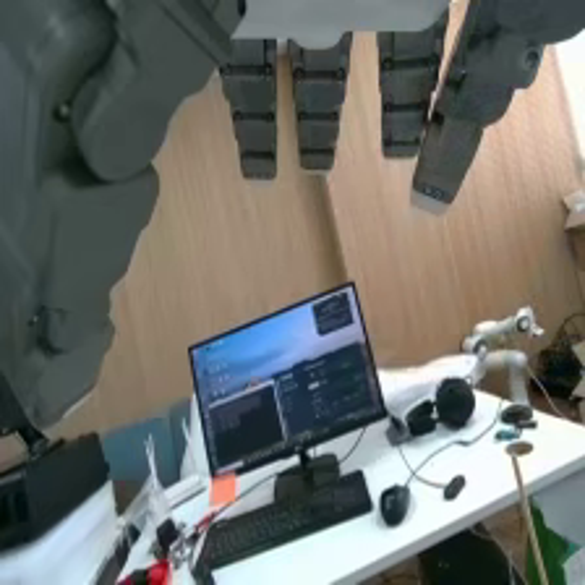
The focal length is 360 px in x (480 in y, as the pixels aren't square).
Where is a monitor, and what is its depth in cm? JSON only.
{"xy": [285, 382], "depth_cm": 107.9}
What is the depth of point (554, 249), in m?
2.94
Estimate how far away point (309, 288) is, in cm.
286.5
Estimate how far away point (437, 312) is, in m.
2.72
